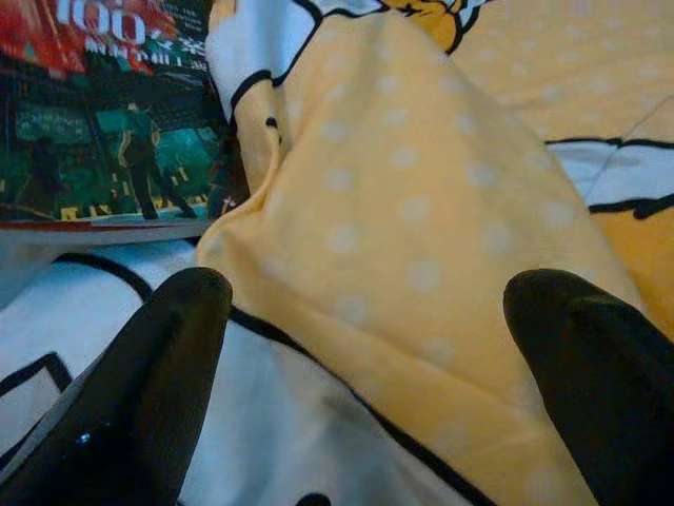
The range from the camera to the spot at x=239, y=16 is 24.1 cm.
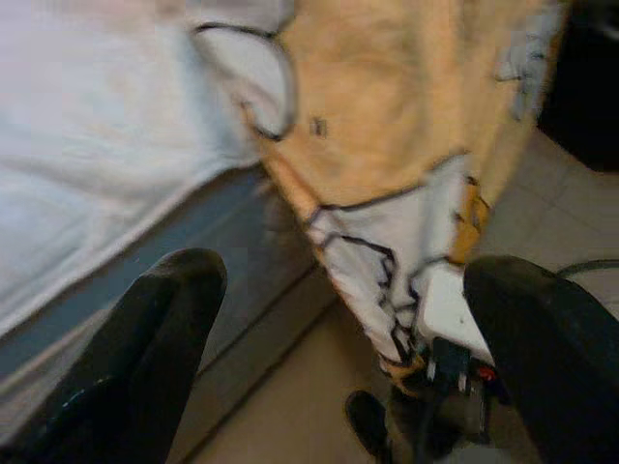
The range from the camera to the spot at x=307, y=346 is 82.7 cm.
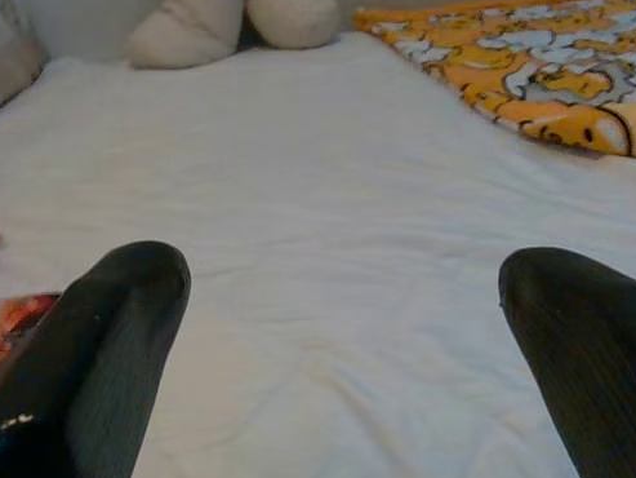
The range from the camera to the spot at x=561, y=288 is 8.4 cm.
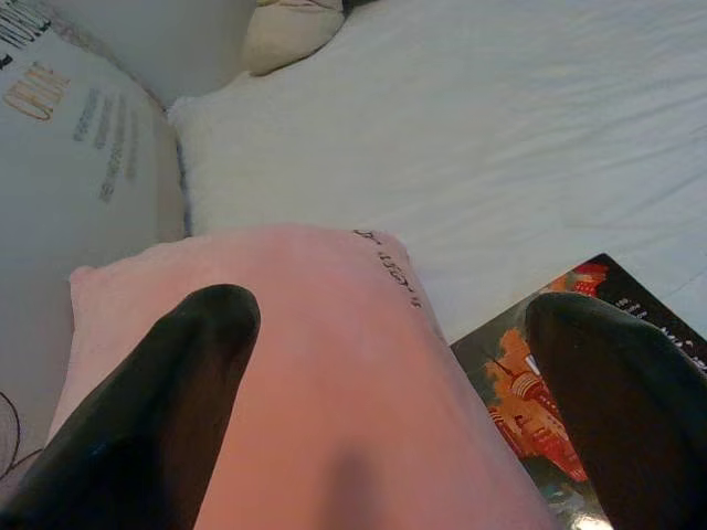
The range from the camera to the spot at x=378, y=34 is 88.0 cm.
